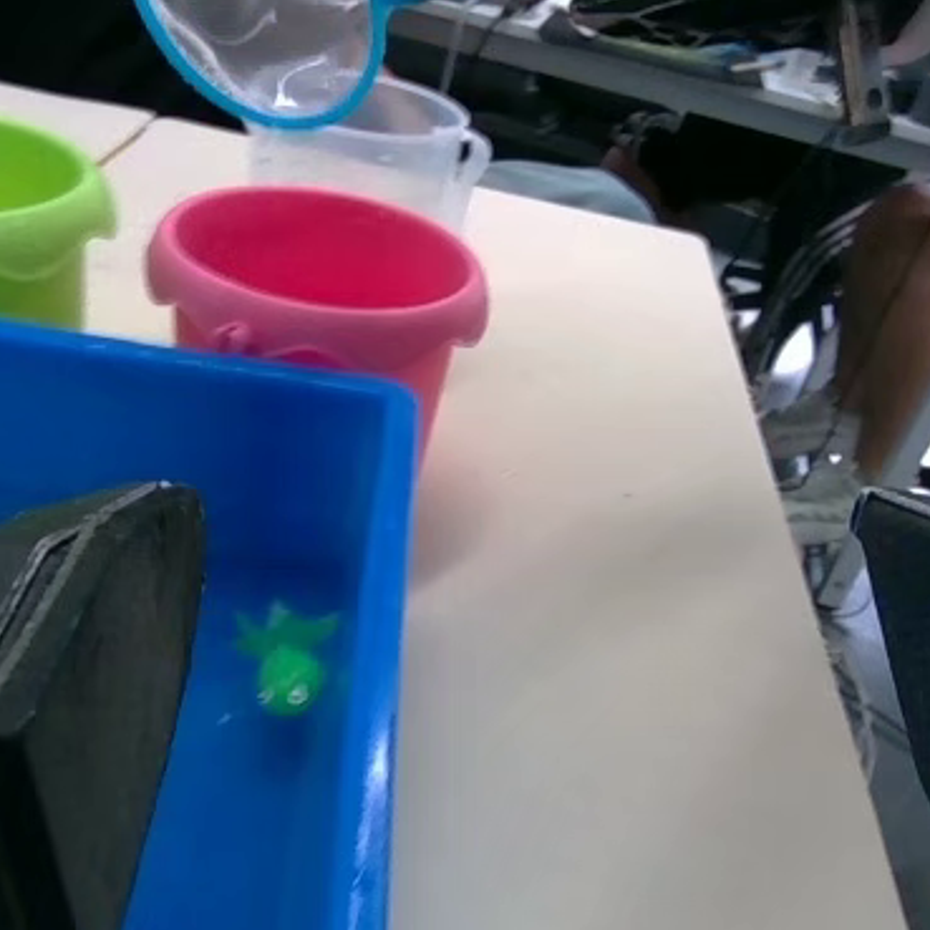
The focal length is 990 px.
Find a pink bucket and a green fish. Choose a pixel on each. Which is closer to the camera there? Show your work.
Pink bucket: pixel (336, 281), depth ≈ 38.9 cm
Green fish: pixel (291, 676), depth ≈ 27.9 cm
Compare the depths: 27.9 < 38.9
Closer: green fish
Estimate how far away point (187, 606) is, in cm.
9.6
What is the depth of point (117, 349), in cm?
28.8
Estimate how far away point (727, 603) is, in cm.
37.9
